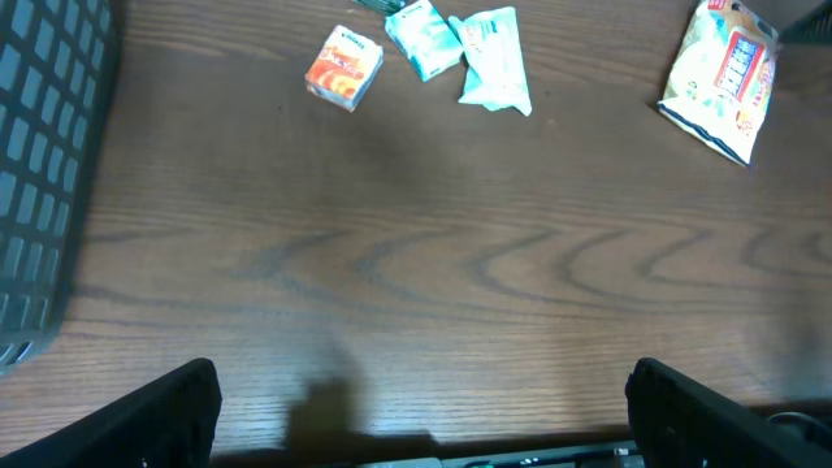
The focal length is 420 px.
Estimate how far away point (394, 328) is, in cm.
40.1
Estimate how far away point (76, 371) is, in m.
0.346
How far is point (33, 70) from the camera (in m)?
0.286
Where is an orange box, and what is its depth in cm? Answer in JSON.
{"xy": [351, 57], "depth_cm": 42.1}
